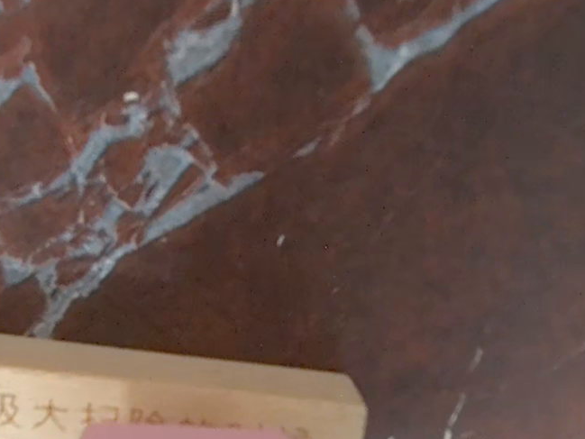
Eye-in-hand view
range to the point at column 54, row 343	3.8 in
estimated 3D distance, the point at column 54, row 343 to the point at column 142, row 307	0.6 in
3D distance between the point at column 347, row 307 and the point at column 299, row 75	1.4 in
the point at column 371, row 357 observed depth	4.3 in
direct distance the point at column 19, row 276–the point at column 20, row 245	0.2 in
the point at column 347, row 307 depth estimate	4.2 in
